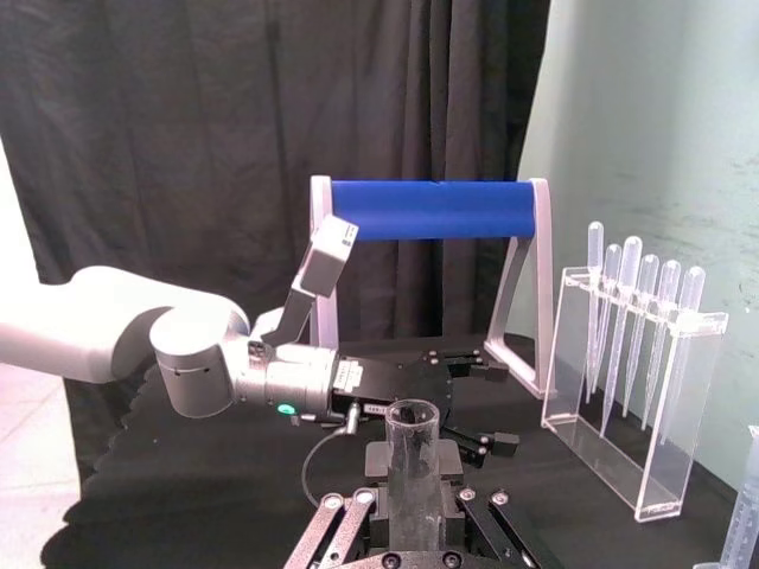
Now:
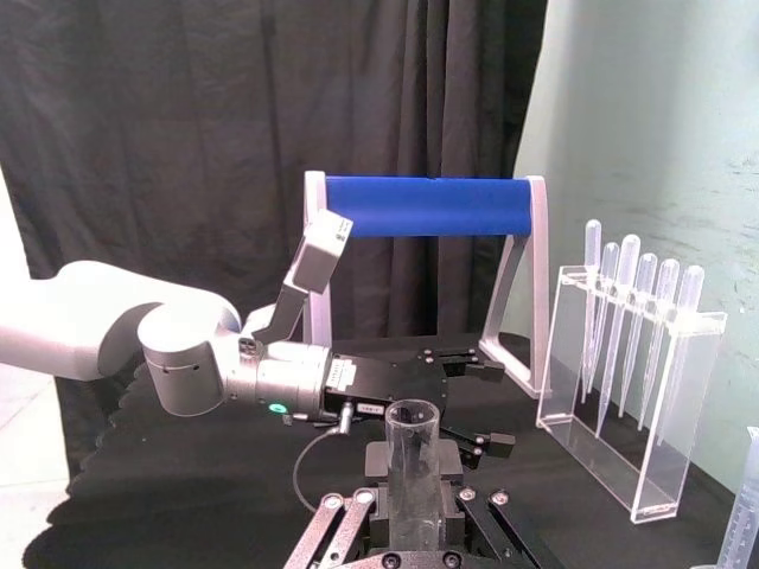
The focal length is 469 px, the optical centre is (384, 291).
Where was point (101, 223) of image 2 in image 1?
[110, 228]
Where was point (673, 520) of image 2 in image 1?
[676, 519]
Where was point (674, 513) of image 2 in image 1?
[678, 512]
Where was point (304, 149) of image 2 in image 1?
[309, 153]
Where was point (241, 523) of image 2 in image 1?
[251, 522]
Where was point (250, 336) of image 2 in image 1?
[259, 338]
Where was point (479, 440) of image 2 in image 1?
[484, 439]
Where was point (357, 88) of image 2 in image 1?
[361, 92]
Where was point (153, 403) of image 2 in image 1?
[164, 405]
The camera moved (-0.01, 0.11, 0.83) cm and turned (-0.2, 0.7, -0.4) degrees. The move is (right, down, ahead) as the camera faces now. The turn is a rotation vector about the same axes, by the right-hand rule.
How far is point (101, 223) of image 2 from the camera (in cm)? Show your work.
In image 1: (110, 228)
Lens distortion: small
With the camera's turn undone = (110, 228) rotated by (0.2, -0.7, 0.4) degrees = (103, 224)
Parallax in x = 103 - 101 = 2 px, too small to triangulate
Depth by eye: about 122.5 cm
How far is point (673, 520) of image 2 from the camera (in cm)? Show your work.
In image 1: (676, 519)
Lens distortion: small
With the camera's turn undone = (676, 519) rotated by (0.2, -0.7, 0.4) degrees = (666, 517)
Parallax in x = 666 - 673 = -7 px, too small to triangulate
Depth by eye: about 41.4 cm
